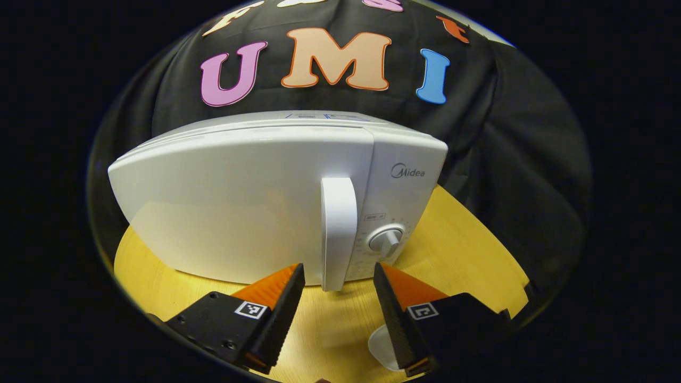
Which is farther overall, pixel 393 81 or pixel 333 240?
pixel 393 81

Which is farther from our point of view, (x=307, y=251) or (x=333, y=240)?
(x=307, y=251)

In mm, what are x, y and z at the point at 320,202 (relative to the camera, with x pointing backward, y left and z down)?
(-126, 15, 6)

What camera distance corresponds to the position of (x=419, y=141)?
110 millimetres

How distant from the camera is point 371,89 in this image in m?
0.470

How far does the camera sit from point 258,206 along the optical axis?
0.119 m

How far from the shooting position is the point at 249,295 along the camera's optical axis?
0.076 metres

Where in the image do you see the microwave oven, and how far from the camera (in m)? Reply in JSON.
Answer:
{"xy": [276, 197], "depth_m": 0.117}

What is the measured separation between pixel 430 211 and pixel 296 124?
0.423 meters

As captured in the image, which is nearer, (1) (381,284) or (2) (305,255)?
(1) (381,284)

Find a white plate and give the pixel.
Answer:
(380, 348)

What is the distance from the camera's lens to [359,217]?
0.141 metres

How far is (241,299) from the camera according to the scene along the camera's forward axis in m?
0.063

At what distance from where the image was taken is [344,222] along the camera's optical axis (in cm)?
10.1

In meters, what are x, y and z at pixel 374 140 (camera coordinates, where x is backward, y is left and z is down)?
(-0.105, -0.023, -0.040)

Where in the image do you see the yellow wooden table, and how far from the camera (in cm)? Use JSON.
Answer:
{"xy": [457, 250], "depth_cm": 29.2}

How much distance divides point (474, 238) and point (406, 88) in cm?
59.2

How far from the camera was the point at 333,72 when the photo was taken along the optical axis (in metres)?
0.419

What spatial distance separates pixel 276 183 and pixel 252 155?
27mm

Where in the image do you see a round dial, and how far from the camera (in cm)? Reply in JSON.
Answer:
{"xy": [387, 239], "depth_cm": 15.6}

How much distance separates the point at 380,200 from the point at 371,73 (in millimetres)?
565
